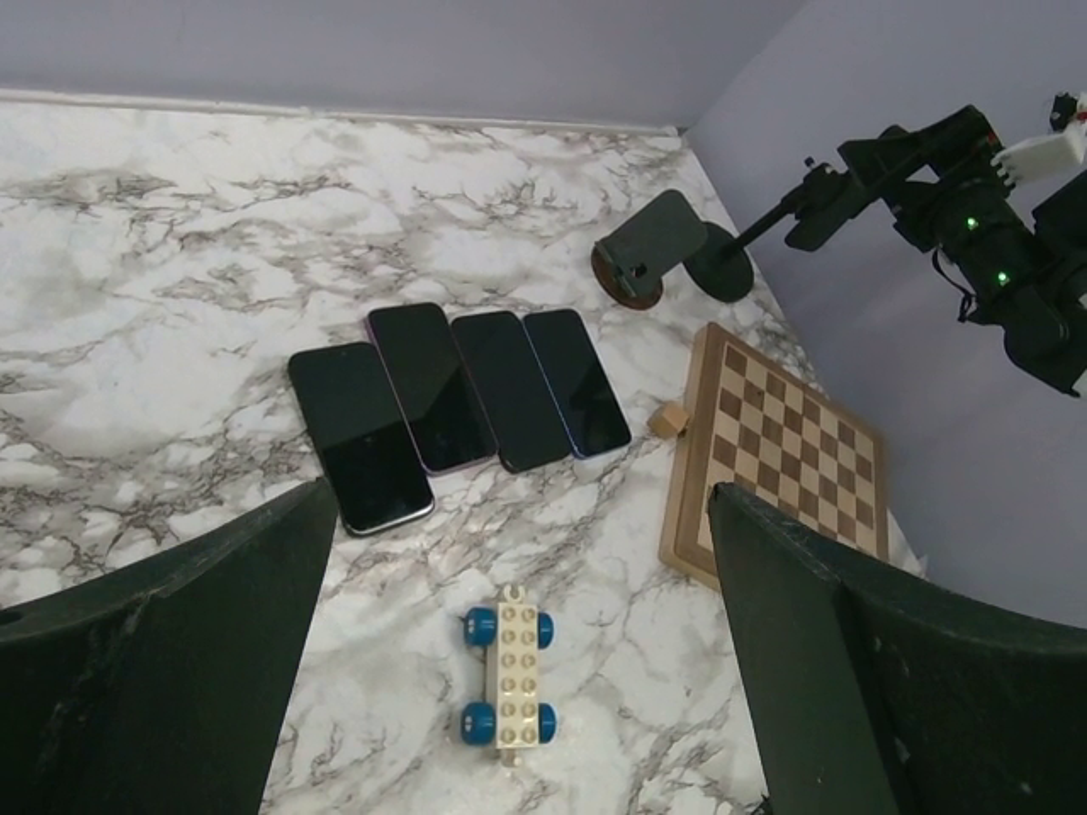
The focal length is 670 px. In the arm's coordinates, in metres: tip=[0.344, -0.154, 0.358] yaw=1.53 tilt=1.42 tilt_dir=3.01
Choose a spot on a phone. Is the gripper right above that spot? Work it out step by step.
Phone: pixel (352, 416)
Spot straight below the gripper: (264, 687)
Gap right in the picture ≈ 0.022 m
Gap up in the picture ≈ 0.189 m
Picture right, in the arm's axes = (cos(yaw), sin(yaw)) = (cos(1.53), sin(1.53)) = (0.041, 0.999)
Picture up, in the arm's axes = (-sin(yaw), cos(yaw)) = (-0.999, 0.041)
Move = gap right × picture right + gap up × picture up = 0.022 × (0.041, 0.999) + 0.189 × (-0.999, 0.041) = (-0.188, 0.030) m
New position = tip + move = (0.344, -0.154) + (-0.188, 0.030) = (0.156, -0.124) m
Distance to move = √((-0.188)² + 0.030²) = 0.190 m
Lined up (within 0.02 m)? 0.190 ≥ 0.02, so no
